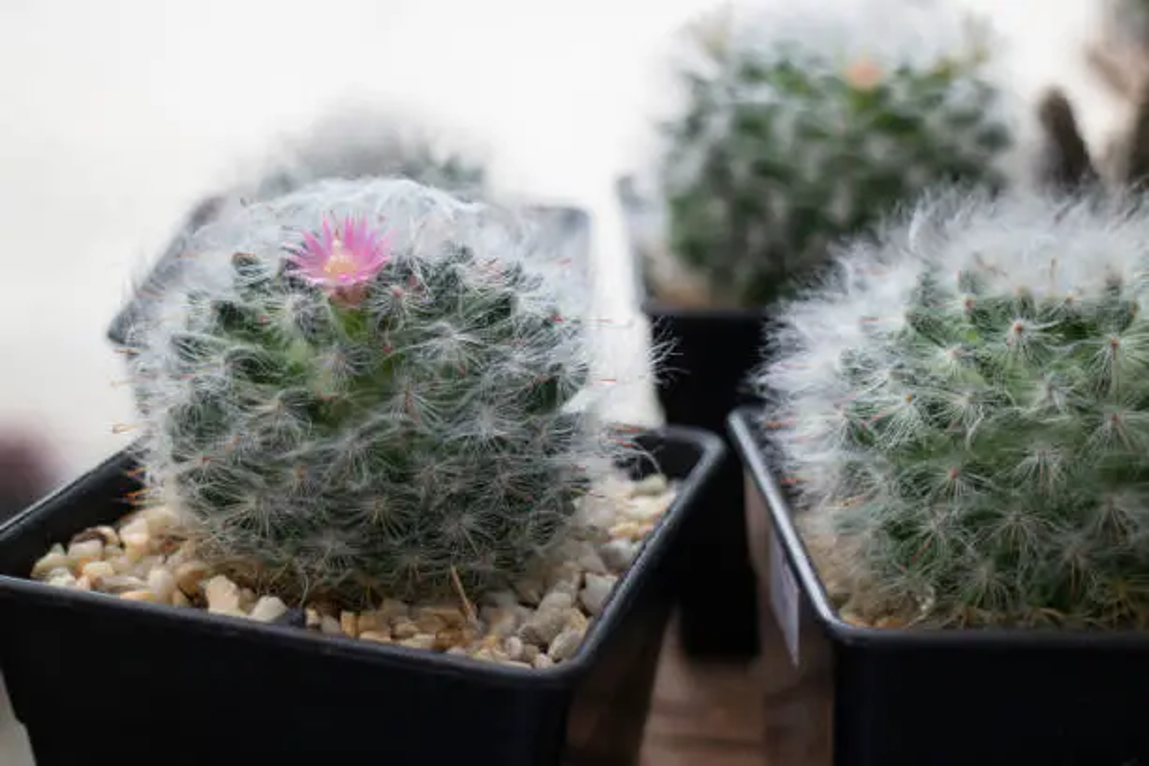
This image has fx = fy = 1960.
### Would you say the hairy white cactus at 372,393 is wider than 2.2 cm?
Yes.

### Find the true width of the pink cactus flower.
1.2 cm wide.

